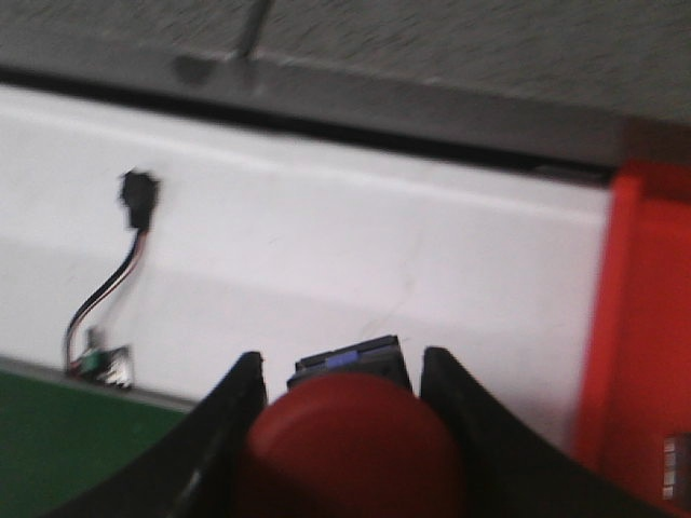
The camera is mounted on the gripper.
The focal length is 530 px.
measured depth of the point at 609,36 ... 26 cm
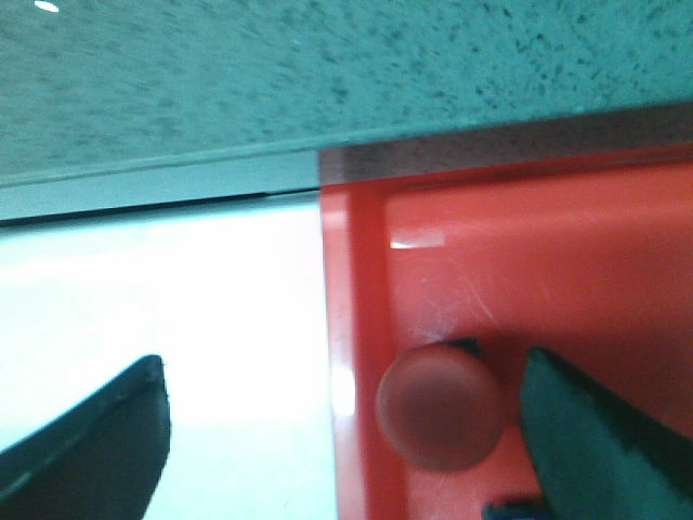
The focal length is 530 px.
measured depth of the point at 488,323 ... 24 cm
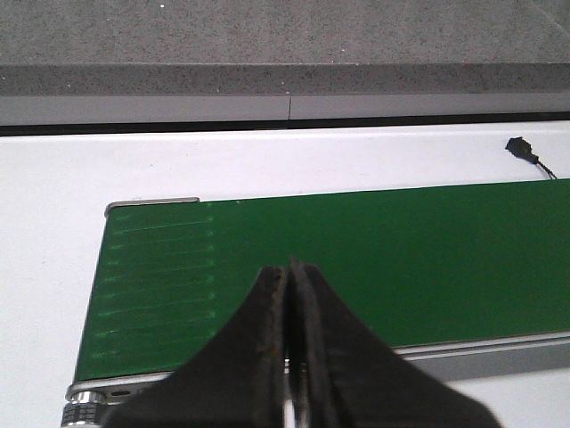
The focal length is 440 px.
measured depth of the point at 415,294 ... 33 cm
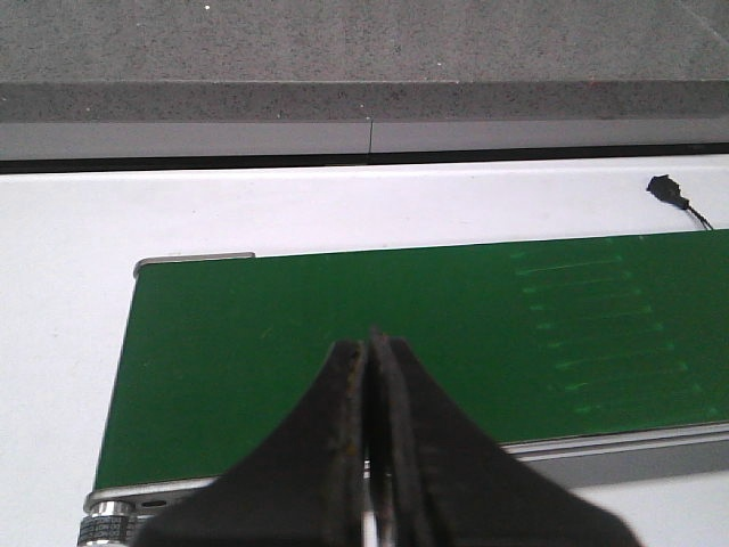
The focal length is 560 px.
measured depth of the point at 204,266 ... 38 cm
